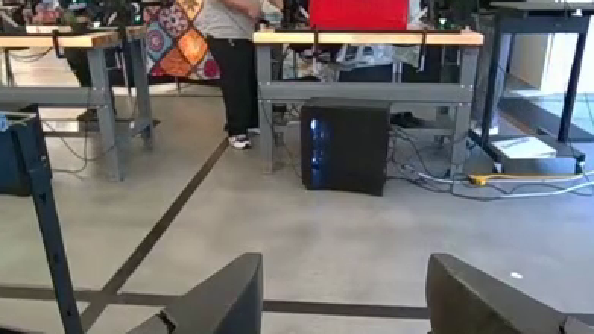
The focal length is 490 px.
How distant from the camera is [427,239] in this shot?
2.276 metres

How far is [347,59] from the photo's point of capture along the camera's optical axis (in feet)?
9.813

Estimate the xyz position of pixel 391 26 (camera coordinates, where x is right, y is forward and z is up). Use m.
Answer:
(0.520, 2.751, 0.773)

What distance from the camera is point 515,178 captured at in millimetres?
2950

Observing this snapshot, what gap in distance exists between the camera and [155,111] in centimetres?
457.7

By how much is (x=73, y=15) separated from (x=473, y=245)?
2.450 meters

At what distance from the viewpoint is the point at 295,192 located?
9.207 ft

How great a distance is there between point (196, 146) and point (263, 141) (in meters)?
0.797

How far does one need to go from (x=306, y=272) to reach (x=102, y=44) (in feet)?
5.640

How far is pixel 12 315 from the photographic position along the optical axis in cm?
176.3

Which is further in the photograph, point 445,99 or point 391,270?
point 445,99

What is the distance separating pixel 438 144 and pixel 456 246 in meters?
1.039

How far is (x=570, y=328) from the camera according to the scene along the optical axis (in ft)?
0.226

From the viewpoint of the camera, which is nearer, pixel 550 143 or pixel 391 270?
pixel 391 270

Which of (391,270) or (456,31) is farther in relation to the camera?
(456,31)

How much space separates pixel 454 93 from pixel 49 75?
261.1 centimetres

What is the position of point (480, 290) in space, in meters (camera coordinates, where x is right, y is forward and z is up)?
(0.032, 0.083, -0.021)

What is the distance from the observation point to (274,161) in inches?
128.72

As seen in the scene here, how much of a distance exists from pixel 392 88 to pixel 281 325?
1.635 metres

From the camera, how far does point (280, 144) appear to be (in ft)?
10.971

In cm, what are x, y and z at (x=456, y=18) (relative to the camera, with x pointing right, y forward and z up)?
(96.4, 300.2, 89.2)
